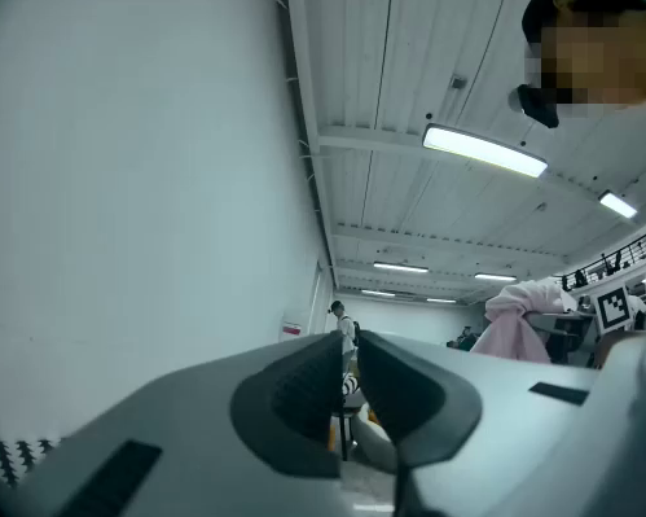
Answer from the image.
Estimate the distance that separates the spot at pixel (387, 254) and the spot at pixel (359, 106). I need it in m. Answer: approx. 3.00 m
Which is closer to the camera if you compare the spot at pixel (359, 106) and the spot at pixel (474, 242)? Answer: the spot at pixel (359, 106)
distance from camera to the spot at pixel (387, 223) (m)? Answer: approx. 3.05 m
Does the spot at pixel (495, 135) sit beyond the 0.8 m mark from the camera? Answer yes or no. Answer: yes
